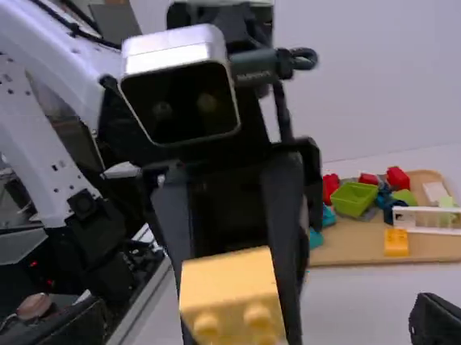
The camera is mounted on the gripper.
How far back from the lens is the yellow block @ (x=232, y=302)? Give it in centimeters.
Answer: About 9.7 centimeters
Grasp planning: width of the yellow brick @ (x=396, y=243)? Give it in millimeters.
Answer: About 33 millimeters
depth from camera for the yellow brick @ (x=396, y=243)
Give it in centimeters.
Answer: About 46.1 centimeters
